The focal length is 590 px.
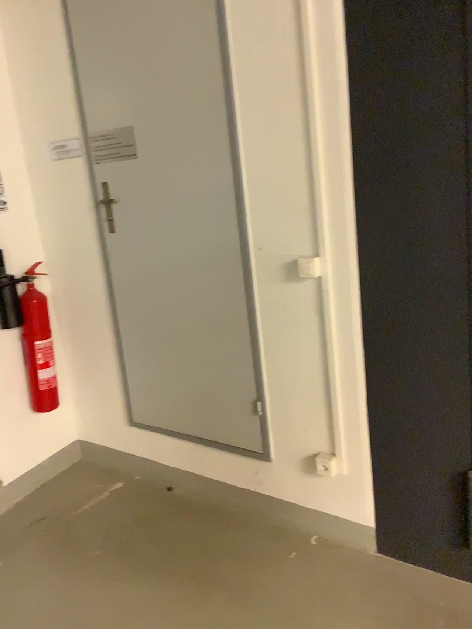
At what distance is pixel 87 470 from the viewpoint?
3.17m

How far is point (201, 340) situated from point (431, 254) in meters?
1.05

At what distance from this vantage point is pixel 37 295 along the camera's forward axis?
2835 mm

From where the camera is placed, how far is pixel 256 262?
7.47ft

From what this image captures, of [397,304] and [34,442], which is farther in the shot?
[34,442]

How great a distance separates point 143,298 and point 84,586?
1190 millimetres

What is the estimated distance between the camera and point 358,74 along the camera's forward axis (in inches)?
73.0

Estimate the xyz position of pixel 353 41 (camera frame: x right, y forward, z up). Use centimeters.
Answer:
(37, 183, 86)

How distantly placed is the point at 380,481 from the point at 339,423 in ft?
0.85

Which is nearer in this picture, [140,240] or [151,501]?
[140,240]

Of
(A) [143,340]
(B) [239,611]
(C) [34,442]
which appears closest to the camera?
(B) [239,611]

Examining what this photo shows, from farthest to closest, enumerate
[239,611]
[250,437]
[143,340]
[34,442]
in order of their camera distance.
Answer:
[34,442], [143,340], [250,437], [239,611]

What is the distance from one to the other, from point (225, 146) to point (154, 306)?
821mm

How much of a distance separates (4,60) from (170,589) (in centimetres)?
246

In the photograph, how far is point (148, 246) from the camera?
257 centimetres

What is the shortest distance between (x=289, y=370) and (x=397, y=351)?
46 centimetres

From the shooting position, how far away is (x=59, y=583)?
2.33 metres

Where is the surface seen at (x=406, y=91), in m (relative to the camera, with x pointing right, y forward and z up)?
(0.52, 1.78, 0.68)

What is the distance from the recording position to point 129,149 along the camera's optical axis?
2.48 m

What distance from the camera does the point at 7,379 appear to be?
112 inches

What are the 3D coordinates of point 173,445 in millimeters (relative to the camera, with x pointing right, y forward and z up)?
(-301, 2855, -630)

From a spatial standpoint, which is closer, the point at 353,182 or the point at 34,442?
the point at 353,182

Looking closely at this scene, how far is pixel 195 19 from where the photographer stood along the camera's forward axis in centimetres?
211
